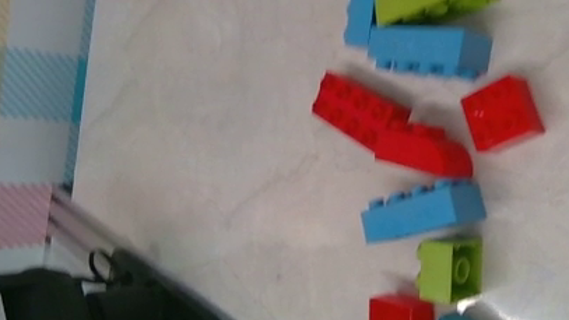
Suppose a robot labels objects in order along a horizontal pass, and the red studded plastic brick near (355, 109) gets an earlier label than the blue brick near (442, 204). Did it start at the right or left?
left
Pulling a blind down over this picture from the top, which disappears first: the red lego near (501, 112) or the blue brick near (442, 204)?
the red lego
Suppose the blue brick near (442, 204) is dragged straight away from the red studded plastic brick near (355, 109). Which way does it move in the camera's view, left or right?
right
